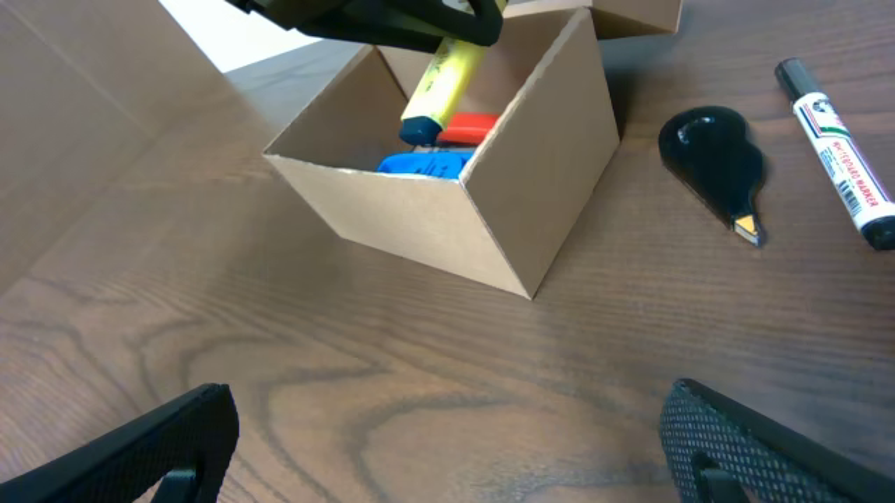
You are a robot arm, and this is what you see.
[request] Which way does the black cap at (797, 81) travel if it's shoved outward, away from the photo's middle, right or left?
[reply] Right.
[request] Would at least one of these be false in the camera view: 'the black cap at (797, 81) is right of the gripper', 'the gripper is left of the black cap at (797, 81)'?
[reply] No.
